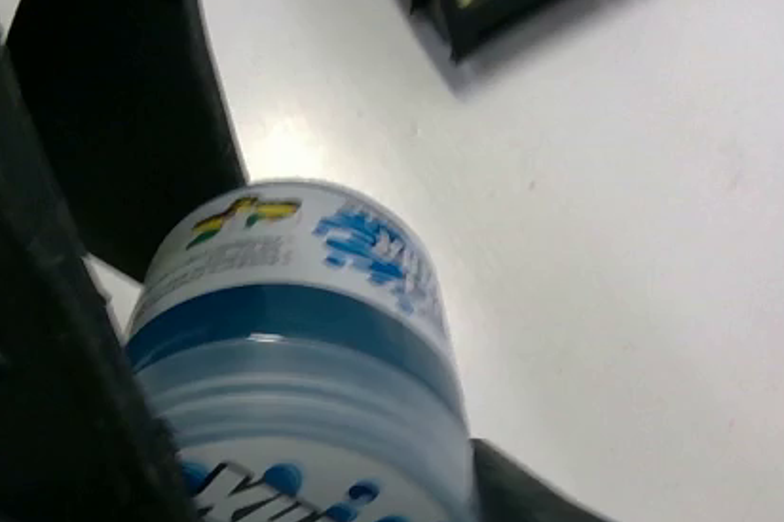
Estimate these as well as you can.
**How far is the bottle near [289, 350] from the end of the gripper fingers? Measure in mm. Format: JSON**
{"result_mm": 54}

